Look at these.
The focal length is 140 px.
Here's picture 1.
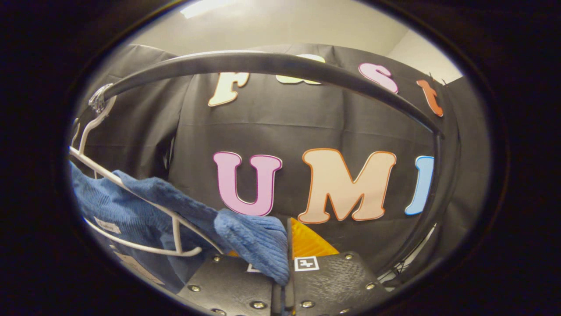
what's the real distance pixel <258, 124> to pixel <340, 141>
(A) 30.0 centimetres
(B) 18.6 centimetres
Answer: (A) 30.0 centimetres
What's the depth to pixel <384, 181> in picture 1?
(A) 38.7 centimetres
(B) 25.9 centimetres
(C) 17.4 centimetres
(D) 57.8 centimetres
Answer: (A) 38.7 centimetres
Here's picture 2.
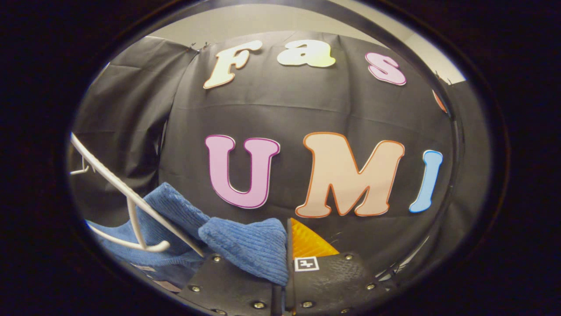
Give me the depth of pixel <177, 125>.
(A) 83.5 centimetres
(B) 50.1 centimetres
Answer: (B) 50.1 centimetres
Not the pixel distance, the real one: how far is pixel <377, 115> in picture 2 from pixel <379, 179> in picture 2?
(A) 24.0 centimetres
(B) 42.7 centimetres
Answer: (A) 24.0 centimetres
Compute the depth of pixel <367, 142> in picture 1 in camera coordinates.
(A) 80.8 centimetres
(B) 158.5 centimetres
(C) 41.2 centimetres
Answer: (C) 41.2 centimetres
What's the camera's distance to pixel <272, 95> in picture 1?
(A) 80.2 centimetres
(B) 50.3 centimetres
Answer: (B) 50.3 centimetres
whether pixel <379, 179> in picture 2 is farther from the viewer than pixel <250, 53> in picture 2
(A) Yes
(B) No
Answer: (B) No
